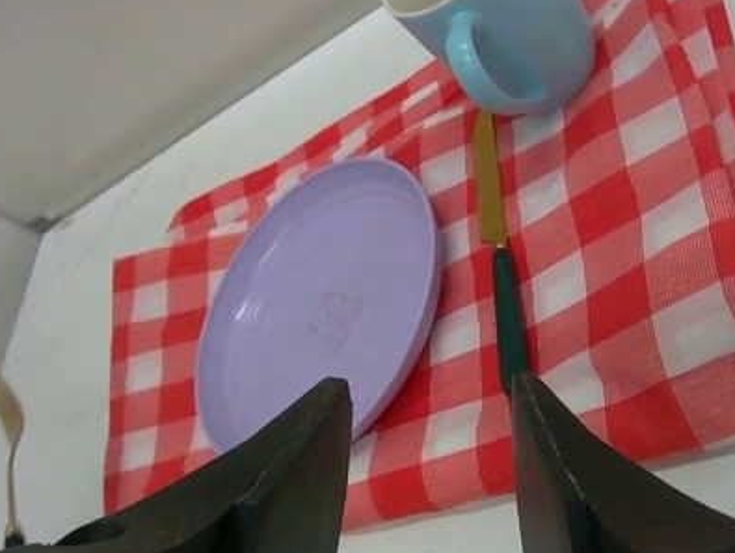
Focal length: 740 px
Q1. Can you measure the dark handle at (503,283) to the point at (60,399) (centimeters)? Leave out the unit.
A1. 48.8

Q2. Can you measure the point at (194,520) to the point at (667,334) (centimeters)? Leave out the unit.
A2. 23.3

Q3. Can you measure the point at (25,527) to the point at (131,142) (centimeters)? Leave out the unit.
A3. 38.7

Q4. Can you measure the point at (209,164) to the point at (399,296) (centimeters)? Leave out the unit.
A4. 32.4

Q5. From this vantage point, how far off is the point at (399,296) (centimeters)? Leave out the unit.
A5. 41.4

